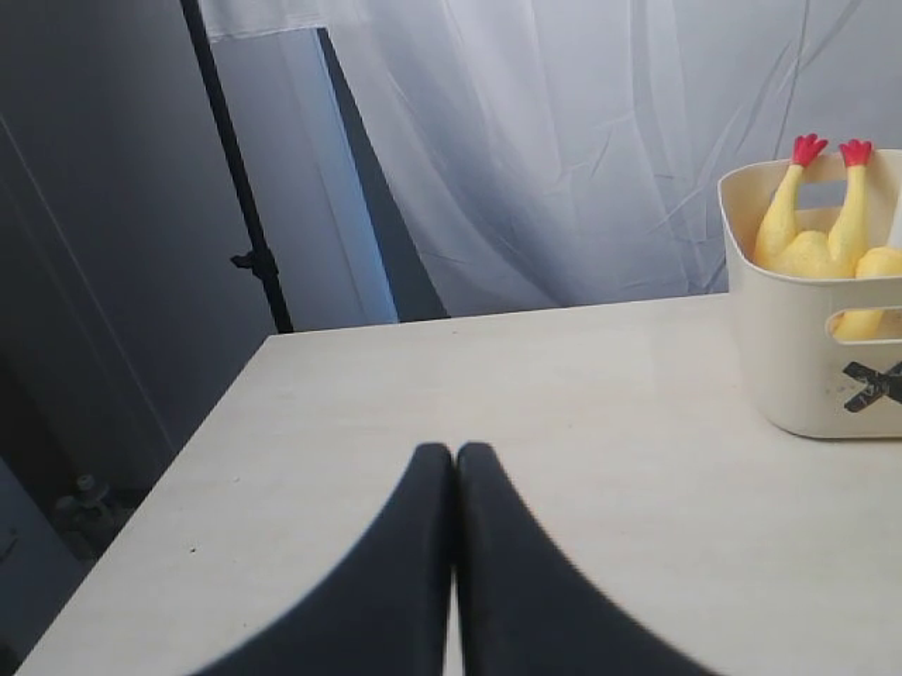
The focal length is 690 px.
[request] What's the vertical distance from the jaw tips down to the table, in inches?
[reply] 11.9
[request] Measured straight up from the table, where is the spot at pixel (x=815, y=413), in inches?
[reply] 1.2
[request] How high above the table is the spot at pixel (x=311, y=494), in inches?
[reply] 0.0
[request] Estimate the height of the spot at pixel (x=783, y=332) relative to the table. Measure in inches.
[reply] 3.8
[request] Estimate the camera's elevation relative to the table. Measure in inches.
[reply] 15.1
